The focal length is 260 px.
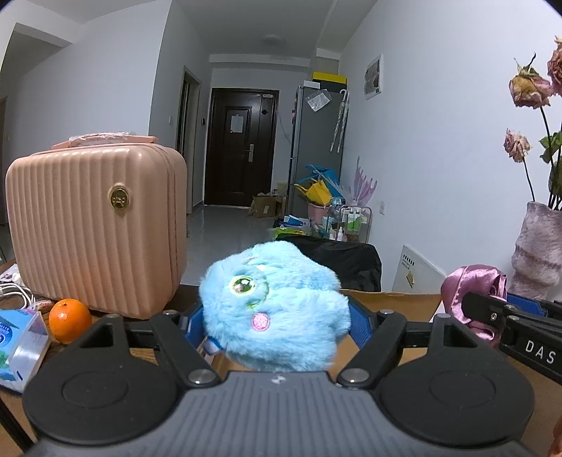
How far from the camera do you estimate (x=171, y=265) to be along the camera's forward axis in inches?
13.10

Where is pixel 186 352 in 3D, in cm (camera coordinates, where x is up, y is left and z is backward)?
(-3.6, 2.8, -7.1)

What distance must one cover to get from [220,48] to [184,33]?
117.4 cm

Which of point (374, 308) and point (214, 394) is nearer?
point (214, 394)

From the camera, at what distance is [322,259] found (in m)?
1.106

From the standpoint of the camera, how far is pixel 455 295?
17.2 centimetres

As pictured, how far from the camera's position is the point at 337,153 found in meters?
2.739

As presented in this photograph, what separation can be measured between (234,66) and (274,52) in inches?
29.26

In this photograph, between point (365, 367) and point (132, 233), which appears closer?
point (365, 367)

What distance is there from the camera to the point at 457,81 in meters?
0.795

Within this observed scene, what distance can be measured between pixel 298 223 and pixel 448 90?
2030 mm

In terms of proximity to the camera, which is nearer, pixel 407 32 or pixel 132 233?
pixel 132 233

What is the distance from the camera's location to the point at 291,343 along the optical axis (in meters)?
0.109

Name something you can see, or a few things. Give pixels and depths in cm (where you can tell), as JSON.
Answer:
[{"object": "pink ribbed suitcase", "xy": [95, 229], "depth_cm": 26.2}, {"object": "blue plush toy", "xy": [278, 306], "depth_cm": 11.8}, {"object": "tissue pack", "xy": [18, 348]}]

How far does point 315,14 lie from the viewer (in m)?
2.147

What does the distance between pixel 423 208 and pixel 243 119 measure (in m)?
3.757

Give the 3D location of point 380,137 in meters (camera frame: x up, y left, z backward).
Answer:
(0.716, -0.733, -1.728)

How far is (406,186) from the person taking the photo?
1.354m
